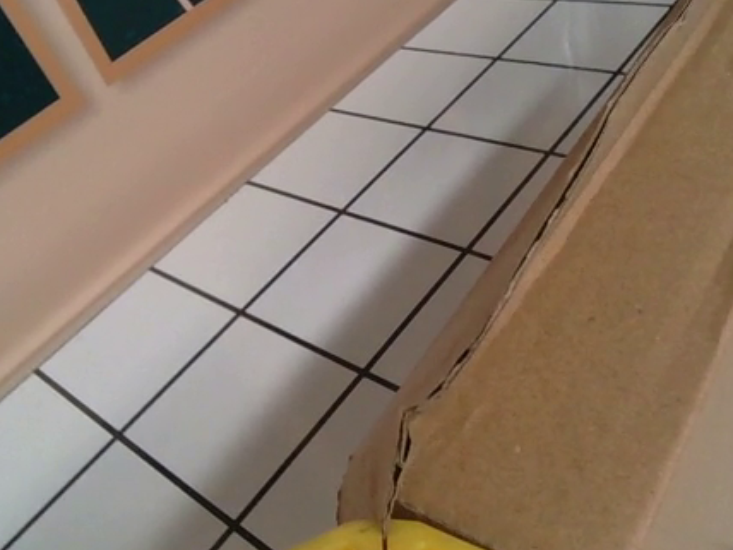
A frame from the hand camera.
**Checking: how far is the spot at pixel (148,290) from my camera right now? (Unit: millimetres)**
456 mm

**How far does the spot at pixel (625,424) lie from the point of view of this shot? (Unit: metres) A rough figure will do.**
0.12 m

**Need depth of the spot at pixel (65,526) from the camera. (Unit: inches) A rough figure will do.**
13 in

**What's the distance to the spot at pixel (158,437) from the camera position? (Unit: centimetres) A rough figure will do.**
36 cm

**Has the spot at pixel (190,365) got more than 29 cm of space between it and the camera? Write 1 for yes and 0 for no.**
1

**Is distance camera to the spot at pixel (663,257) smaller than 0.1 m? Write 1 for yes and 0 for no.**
0

